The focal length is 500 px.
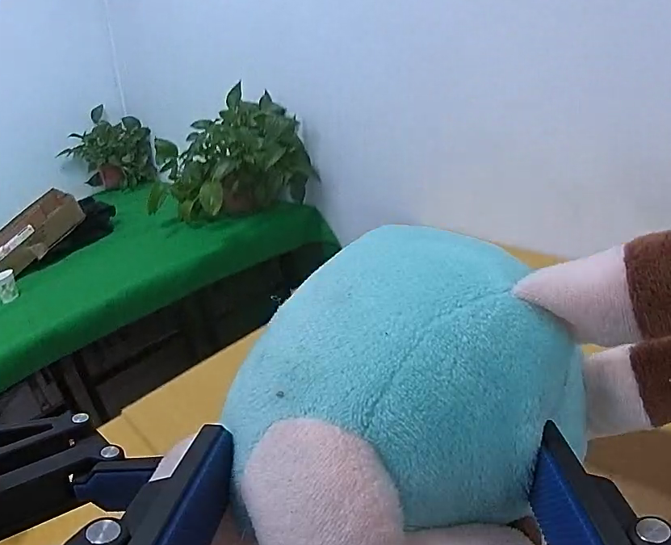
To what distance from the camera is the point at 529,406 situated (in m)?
0.094

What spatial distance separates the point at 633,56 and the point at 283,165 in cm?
87.7

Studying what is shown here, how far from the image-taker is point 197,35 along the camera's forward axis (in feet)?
4.999

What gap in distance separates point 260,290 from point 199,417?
87.8 cm

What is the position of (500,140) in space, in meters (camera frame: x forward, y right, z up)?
(0.921, 0.321, 0.264)

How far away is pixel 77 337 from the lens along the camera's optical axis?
1003mm

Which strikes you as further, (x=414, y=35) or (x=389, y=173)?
(x=389, y=173)

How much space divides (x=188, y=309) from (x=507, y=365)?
135.3 centimetres

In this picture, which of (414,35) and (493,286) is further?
(414,35)

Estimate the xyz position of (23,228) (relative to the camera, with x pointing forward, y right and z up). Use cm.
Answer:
(145.5, -107.3, 16.4)

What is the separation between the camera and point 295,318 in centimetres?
11.3

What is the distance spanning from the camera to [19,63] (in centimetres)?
179.6

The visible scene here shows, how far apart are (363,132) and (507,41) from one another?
44.8cm

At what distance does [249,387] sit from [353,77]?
44.62 inches

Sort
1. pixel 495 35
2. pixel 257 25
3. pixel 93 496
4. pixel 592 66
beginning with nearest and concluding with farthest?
pixel 93 496 < pixel 592 66 < pixel 495 35 < pixel 257 25

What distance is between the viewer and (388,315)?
0.099 metres

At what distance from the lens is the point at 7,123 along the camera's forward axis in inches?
72.58

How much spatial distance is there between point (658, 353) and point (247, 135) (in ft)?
4.136

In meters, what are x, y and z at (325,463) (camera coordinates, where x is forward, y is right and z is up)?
(0.086, -0.002, -0.034)

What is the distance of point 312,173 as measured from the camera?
4.288 feet

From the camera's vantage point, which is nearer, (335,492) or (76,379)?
(335,492)

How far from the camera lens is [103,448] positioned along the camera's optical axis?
0.150 m

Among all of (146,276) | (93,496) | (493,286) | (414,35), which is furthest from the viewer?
(146,276)
